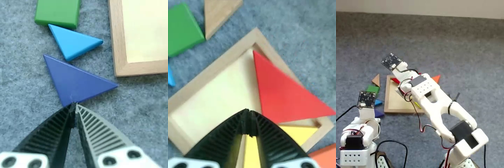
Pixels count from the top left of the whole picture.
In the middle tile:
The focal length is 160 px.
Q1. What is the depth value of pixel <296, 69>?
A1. 15.6 cm

